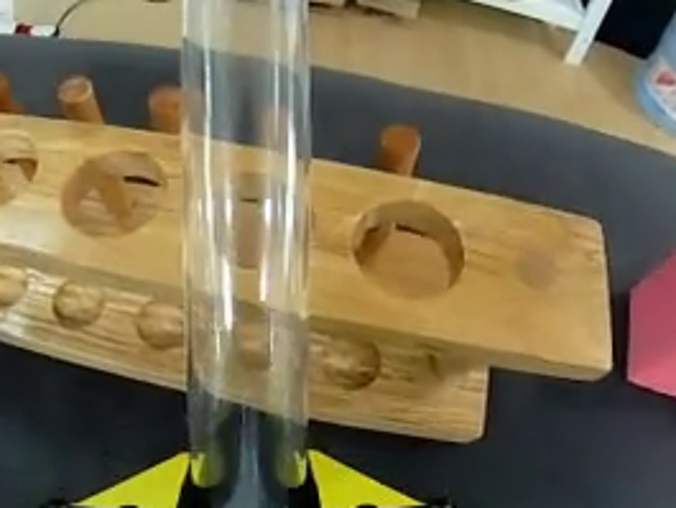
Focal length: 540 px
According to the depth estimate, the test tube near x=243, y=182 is 0.083 m from the camera.
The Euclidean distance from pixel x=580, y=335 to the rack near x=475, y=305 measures 0.023 m.
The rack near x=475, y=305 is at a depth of 0.098 m.
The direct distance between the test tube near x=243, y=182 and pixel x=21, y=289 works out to 0.120 m.
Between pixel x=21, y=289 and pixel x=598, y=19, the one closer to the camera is pixel x=21, y=289.
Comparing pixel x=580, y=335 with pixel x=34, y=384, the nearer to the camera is pixel x=580, y=335.
